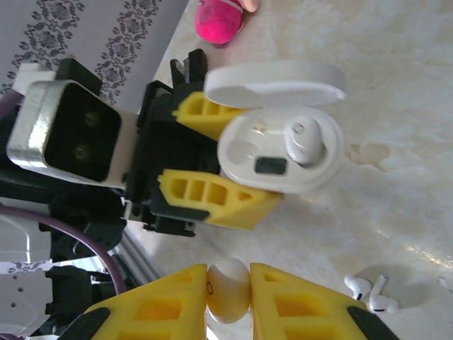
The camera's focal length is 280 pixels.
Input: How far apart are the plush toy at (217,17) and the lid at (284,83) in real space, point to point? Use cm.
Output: 40.3
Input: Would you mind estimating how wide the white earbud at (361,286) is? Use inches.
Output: 0.7
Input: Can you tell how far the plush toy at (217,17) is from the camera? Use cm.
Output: 43.8
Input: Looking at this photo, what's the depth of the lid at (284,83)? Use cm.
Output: 9.9
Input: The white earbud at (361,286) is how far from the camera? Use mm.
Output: 252
